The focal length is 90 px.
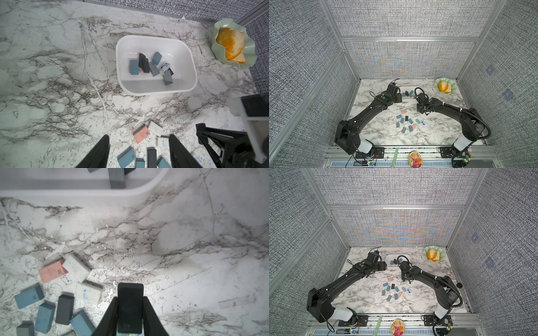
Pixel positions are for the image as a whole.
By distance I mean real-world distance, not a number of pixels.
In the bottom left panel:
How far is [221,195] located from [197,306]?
17.9 cm

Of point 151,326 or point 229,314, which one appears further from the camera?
point 229,314

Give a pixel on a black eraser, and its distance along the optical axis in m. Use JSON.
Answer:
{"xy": [130, 291], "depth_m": 0.088}

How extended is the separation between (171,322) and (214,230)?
0.164 meters

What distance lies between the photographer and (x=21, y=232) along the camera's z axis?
0.178 m

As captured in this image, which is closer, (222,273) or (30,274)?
(222,273)

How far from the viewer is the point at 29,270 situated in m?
0.179

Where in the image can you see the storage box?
(72, 192)

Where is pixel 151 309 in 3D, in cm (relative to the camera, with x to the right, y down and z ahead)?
(1.6, 4.4, 7.4)

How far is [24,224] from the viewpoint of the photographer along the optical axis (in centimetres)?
17.8

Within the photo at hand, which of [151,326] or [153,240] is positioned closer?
[151,326]

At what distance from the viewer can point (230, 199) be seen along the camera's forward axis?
155 millimetres

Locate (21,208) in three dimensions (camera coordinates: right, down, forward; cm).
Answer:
(-20.6, -7.3, 17.7)

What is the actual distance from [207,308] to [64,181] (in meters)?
0.326

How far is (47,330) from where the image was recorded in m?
0.174

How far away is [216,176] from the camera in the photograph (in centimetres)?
15.5

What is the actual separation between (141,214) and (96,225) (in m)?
0.081

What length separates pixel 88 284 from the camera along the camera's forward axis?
16.7 centimetres

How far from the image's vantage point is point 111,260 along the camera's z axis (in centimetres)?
17.0
